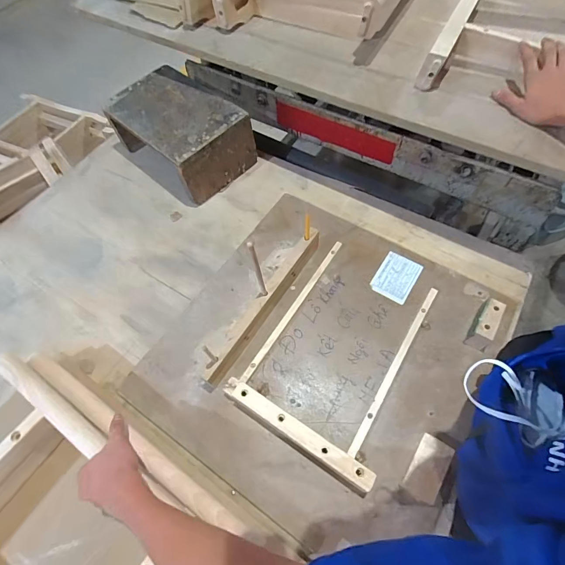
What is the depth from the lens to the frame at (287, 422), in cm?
62.9
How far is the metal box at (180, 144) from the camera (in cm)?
86.3
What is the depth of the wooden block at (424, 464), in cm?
53.6
